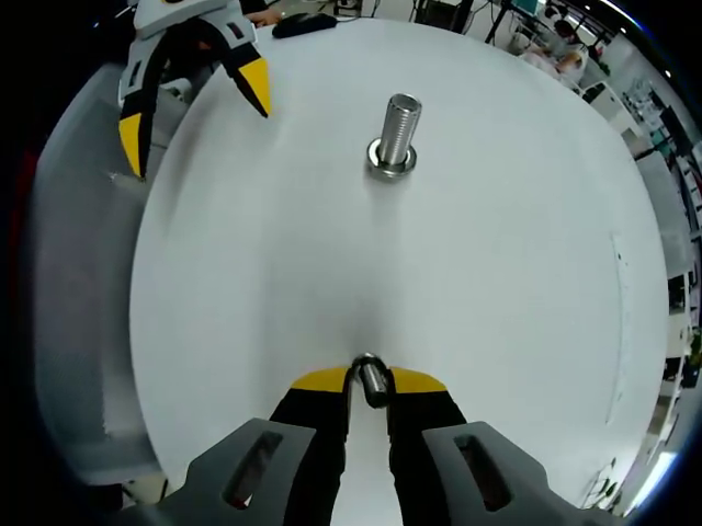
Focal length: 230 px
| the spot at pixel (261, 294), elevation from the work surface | 0.0 centimeters |
